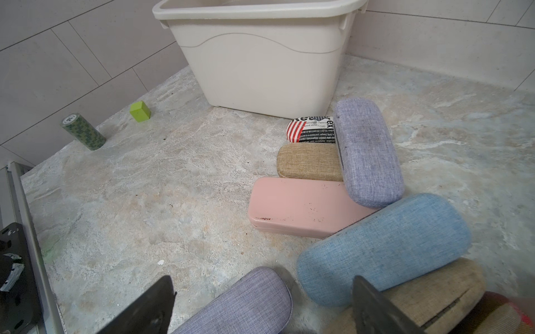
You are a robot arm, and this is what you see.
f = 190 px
To place the dark can at <84, 131> at the horizontal centre of the image, should we move it left or right?

right

Given a 0.02 metres finger opening, is the dark can at <84, 131> narrow enough? Yes or no?

no

how far and which way, in camera directions (left/right, up/down, forward/back), is the green cube at <140, 111> from the dark can at <84, 131>? (Unit: metres)

right by 0.095 metres, up by 0.054 metres, forward by 0.043 metres

